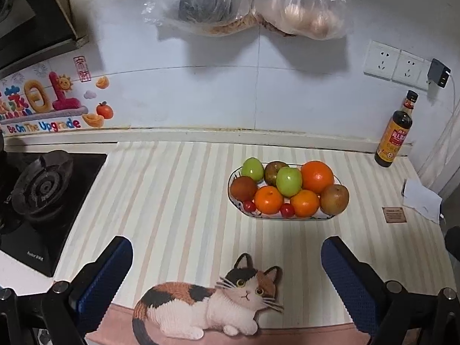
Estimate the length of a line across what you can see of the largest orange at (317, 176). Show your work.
Real size ≈ 7.4 cm
Edges: (316, 160), (319, 194)
Apparent size = sqrt((319 - 316)^2 + (194 - 160)^2) = 34 px
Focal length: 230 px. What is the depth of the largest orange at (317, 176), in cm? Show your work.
Depth = focal length * real size / apparent size = 230 * 7.4 / 34 = 50.1 cm
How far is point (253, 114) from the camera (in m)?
0.586
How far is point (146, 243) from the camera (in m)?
0.447
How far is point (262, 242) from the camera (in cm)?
44.7
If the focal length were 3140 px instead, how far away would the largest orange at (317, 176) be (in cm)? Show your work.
Depth = focal length * real size / apparent size = 3140 * 7.4 / 34 = 683.4 cm
